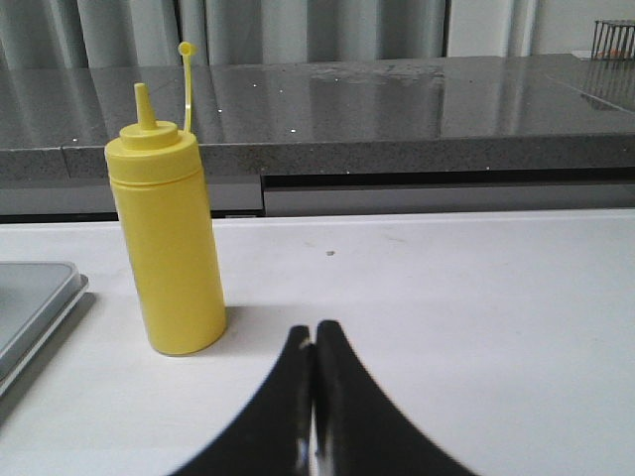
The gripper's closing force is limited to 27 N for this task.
does the camera sit more than 31 cm from the spot at pixel (493, 244) Yes.
depth of the upright seasoning located at (169, 238)
Use centimeters. Answer in a sentence. It's 33.3 cm away.
Depth reading at the spot at pixel (220, 155) in centimeters? Answer in a sentence. That's 56.2 cm.
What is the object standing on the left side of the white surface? A yellow squeeze bottle
Tell me the distance between the camera and the spot at pixel (107, 377). Use centimeters. Tell me briefly. Roughly 36.4 cm from the viewpoint.
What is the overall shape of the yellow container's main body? Roughly cylindrical
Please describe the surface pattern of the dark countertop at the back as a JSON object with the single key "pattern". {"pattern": "speckled"}
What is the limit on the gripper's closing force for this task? 27 N
